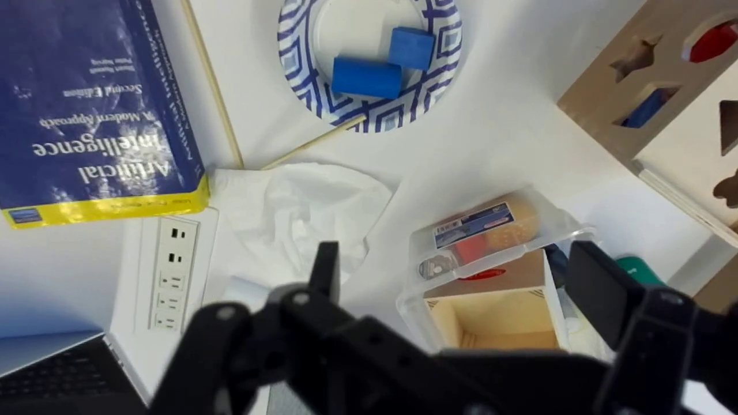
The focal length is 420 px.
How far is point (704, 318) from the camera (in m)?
0.114
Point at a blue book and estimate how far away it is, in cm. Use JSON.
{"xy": [101, 162], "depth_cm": 37.8}
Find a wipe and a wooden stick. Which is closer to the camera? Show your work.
Wipe: pixel (290, 206), depth ≈ 47.3 cm
Wooden stick: pixel (349, 124), depth ≈ 39.1 cm
Compare the depths: 39.1 < 47.3
Closer to the camera: wooden stick
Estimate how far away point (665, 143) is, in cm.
31.0
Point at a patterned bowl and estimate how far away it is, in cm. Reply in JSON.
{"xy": [390, 114], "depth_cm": 39.4}
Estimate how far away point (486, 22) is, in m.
0.378
